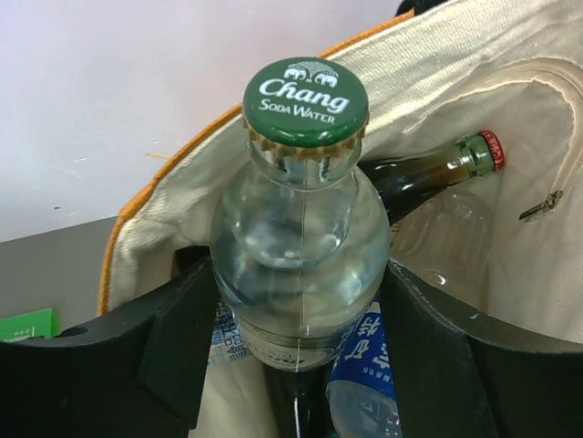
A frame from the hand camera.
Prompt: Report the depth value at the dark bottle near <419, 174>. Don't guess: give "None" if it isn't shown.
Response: Around 228 millimeters

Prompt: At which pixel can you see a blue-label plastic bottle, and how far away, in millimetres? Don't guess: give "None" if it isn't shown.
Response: <364, 374>, 161 millimeters

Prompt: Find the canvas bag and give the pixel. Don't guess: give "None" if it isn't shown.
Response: <455, 64>

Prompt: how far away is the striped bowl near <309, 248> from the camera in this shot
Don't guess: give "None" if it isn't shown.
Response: None

